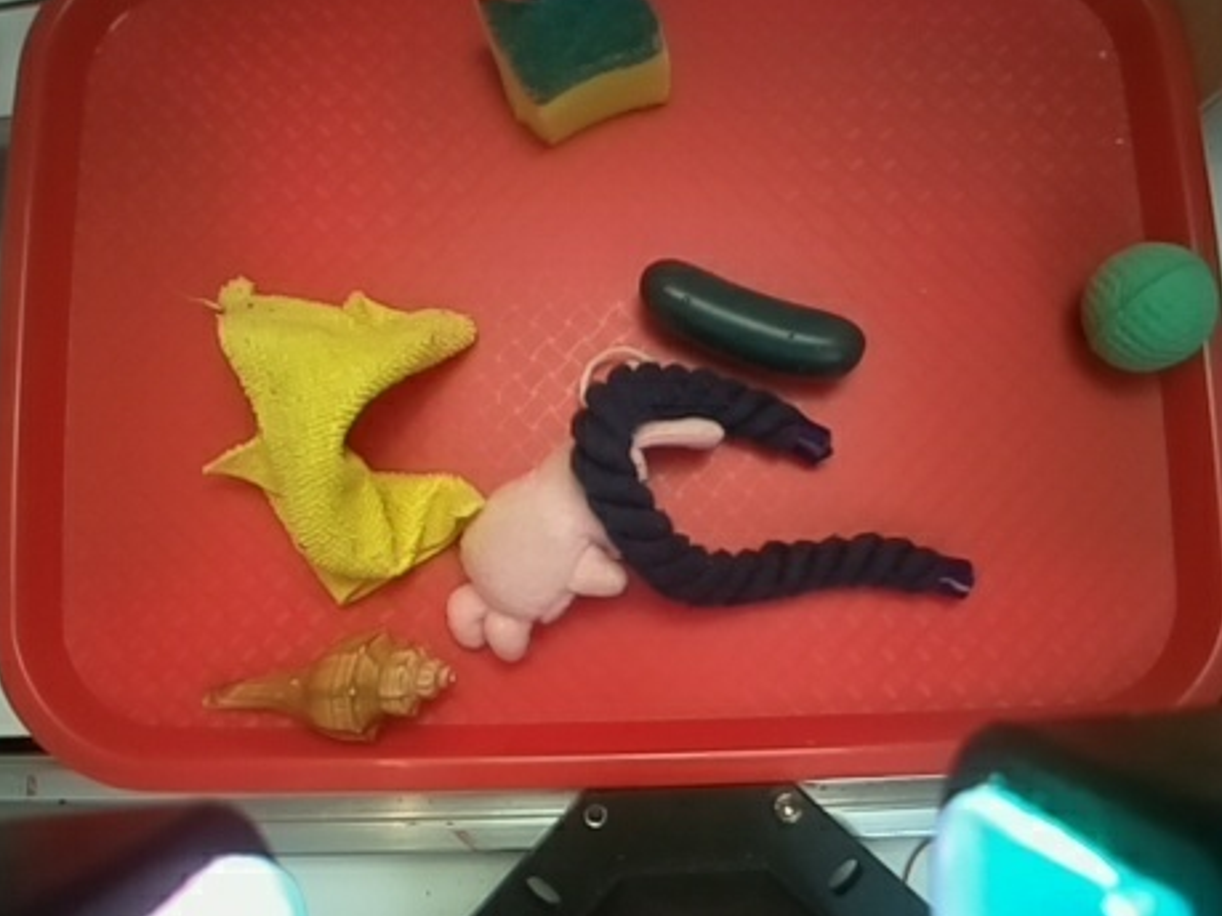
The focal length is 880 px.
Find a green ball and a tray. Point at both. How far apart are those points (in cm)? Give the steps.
Green ball: at (1148, 304), depth ≈ 26.7 cm
Tray: at (618, 741), depth ≈ 27.9 cm
Offset in the image plane ≈ 21.6 cm
Depth offset = 27.9 - 26.7 = 1.2 cm
Straight-line distance = sqrt(offset in the image plane^2 + depth offset^2) = sqrt(21.6^2 + 1.2^2) = 21.6 cm
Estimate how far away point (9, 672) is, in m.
0.276
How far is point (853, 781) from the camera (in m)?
0.284
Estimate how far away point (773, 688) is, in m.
0.291
